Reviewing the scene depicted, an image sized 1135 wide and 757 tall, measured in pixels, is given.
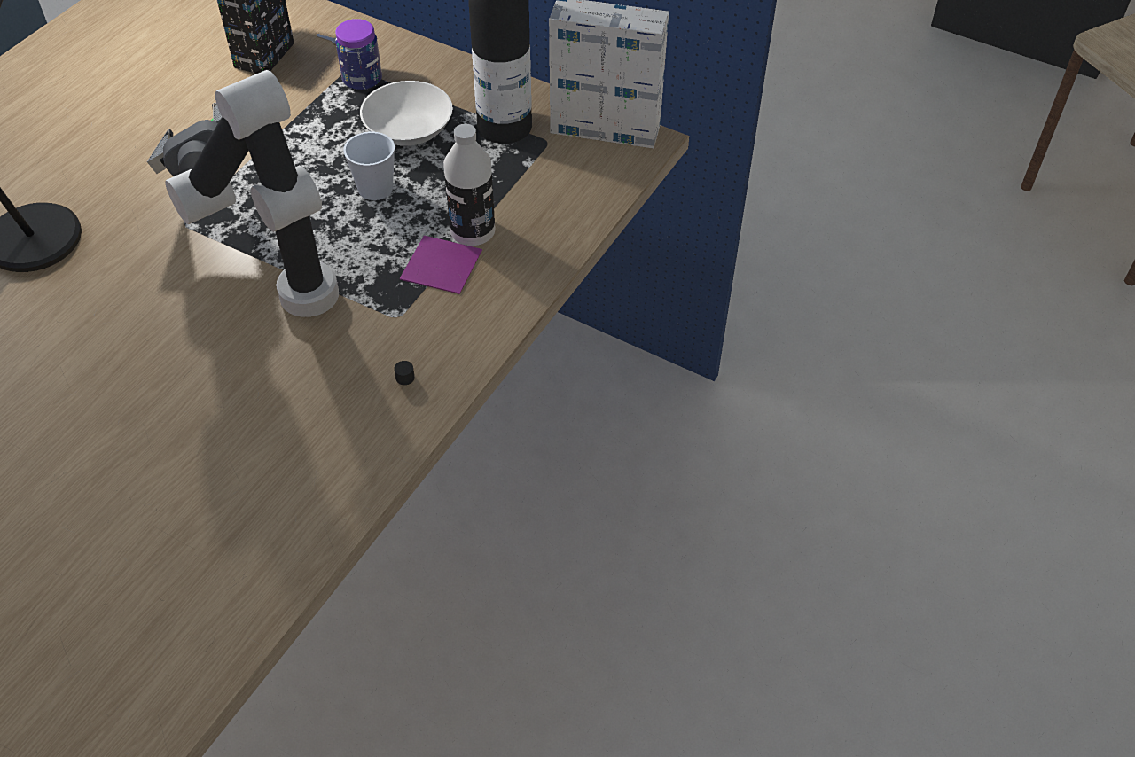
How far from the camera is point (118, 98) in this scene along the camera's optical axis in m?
2.00

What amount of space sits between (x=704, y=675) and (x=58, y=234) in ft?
4.56

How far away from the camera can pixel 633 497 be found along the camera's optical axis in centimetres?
260.0

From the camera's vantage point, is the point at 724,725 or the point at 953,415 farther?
the point at 953,415

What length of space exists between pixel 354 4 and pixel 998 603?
1.80 metres

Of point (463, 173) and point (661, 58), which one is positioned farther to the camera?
point (661, 58)

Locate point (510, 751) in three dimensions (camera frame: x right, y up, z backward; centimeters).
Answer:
(-10.5, -68.6, -225.2)

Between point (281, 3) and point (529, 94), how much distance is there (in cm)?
46.7

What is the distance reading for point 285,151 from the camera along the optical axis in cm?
153.2

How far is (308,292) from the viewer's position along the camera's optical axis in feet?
5.54

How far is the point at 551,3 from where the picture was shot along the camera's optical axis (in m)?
2.27

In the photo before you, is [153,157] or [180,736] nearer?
[180,736]

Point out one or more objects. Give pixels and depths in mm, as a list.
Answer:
- jar (358, 54): 1959 mm
- box (606, 71): 1835 mm

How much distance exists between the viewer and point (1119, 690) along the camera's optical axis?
7.645 ft

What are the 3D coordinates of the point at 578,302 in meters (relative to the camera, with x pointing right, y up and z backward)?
(0.026, 0.177, -2.861)

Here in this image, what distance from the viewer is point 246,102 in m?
1.47

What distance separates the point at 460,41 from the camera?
2.46 meters

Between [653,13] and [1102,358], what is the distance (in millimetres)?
1609
